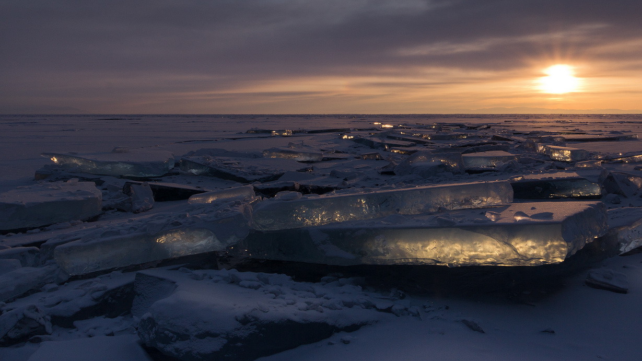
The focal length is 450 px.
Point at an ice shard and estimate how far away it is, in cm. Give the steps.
Location: (443, 236)
Endpoints: (244, 248), (604, 228)
Apparent size = sqrt((604 - 244)^2 + (248 - 228)^2) = 361 px
True size: about 185.0 cm
Distance from the camera = focal length * true size / apparent size = 450 * 185.0 / 361 = 230.6 cm
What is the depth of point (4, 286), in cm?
224.8
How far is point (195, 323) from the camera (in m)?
1.738
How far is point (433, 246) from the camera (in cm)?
228.2
